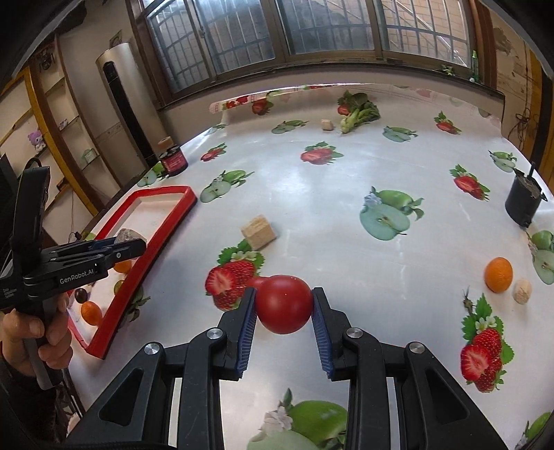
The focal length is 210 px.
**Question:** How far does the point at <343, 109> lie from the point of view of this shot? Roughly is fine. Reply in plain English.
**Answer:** About 474 millimeters from the camera.

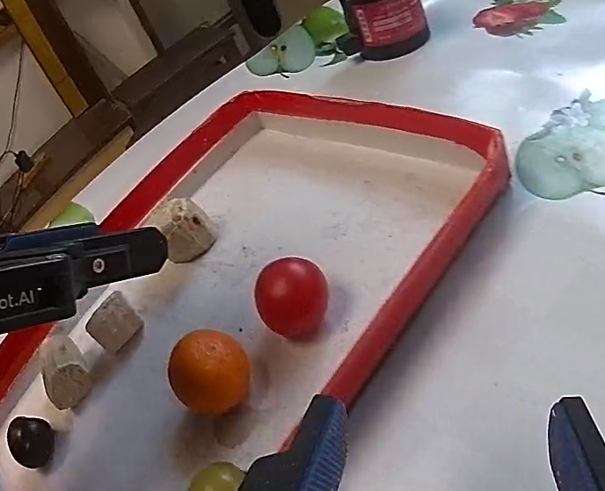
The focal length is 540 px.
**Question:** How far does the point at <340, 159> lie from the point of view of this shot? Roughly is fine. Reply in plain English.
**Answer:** About 311 millimeters from the camera.

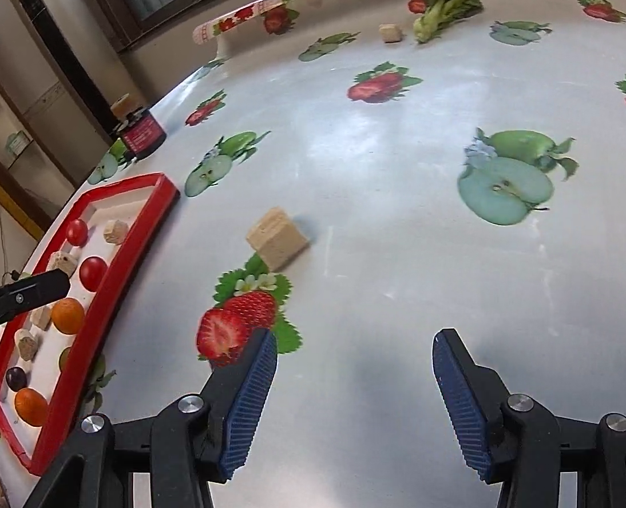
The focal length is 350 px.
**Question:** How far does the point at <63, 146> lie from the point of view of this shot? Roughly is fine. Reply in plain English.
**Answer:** About 1715 millimeters from the camera.

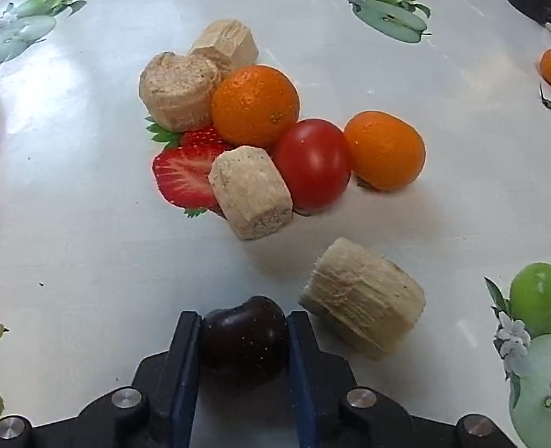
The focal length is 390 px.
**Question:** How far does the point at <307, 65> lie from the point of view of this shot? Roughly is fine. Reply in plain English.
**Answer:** About 207 millimeters from the camera.

